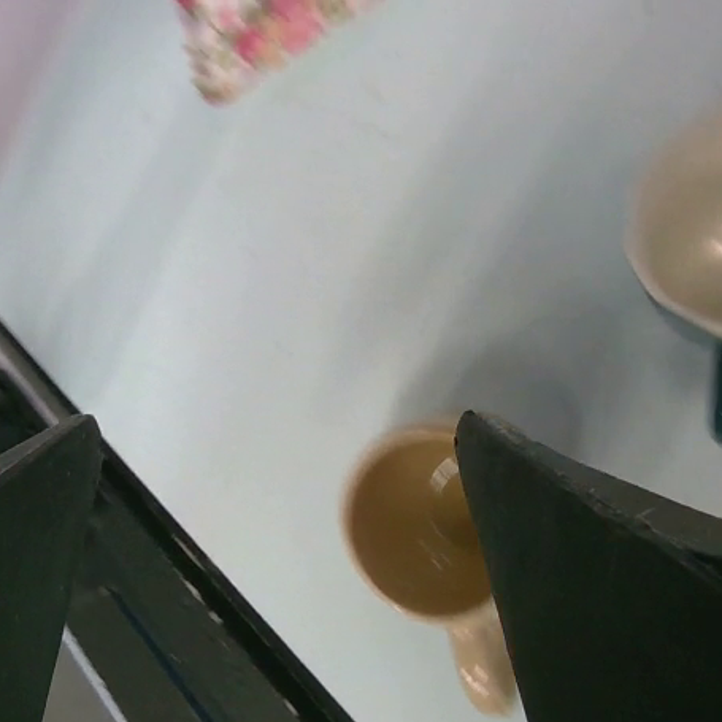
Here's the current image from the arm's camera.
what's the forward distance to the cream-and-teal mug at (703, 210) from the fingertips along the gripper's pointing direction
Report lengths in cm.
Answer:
10 centimeters
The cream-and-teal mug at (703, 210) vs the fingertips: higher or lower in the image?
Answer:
higher
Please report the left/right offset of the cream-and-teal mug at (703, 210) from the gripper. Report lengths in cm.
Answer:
15 centimeters to the right
